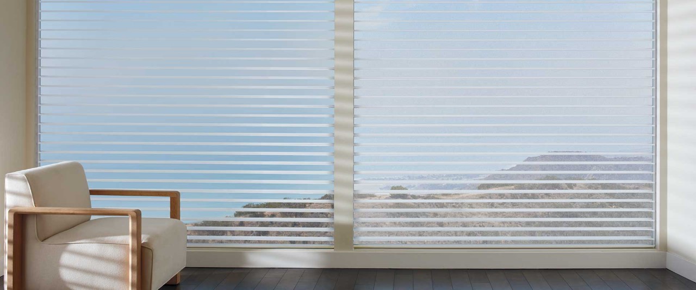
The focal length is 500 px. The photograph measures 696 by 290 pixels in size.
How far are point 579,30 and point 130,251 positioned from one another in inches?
129

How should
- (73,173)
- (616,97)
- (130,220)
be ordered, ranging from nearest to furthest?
(130,220), (73,173), (616,97)

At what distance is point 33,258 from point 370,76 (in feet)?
7.70

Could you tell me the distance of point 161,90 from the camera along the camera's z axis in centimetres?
367

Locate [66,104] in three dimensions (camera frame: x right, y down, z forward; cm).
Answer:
(-208, -30, 369)

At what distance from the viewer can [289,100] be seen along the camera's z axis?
12.0ft

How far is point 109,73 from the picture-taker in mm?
3664

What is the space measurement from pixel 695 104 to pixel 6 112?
4.65m

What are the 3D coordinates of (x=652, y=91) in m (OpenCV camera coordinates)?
(2.20, -0.39, 3.62)

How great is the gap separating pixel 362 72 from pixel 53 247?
222 cm

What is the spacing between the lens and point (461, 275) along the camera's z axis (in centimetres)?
346

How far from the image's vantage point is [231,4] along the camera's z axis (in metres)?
3.66

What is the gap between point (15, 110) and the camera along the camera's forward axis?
11.5 feet

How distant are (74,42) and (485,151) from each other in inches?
123

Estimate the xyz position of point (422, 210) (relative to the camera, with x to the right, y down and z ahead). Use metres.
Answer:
(0.54, 0.48, 3.63)

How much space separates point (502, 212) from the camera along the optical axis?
145 inches

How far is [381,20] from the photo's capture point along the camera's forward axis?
11.9 ft

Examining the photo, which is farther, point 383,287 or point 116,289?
point 383,287

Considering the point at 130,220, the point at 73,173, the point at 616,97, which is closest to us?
the point at 130,220

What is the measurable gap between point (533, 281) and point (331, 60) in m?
2.06

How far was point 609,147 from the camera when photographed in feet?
11.9

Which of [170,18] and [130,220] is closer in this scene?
[130,220]

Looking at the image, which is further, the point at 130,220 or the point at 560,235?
the point at 560,235
